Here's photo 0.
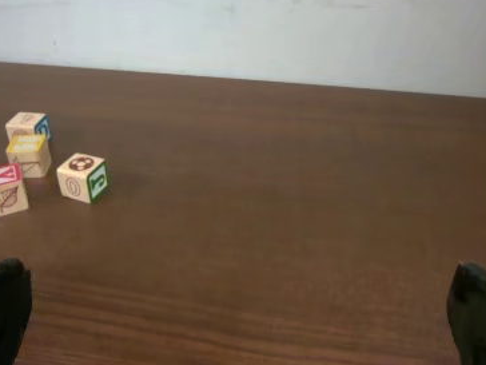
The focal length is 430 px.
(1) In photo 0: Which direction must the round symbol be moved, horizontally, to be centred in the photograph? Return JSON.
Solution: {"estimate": "right"}
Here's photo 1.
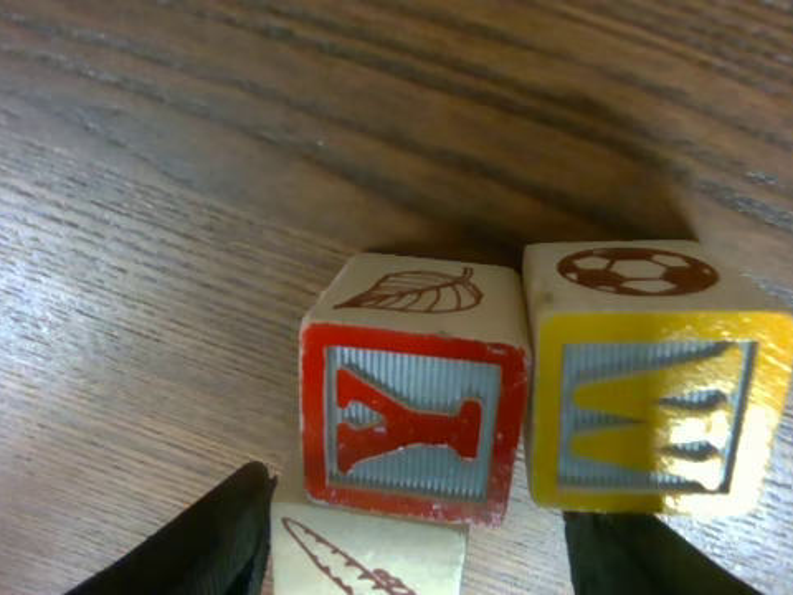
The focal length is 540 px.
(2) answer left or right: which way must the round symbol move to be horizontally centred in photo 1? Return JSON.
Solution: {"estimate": "left"}
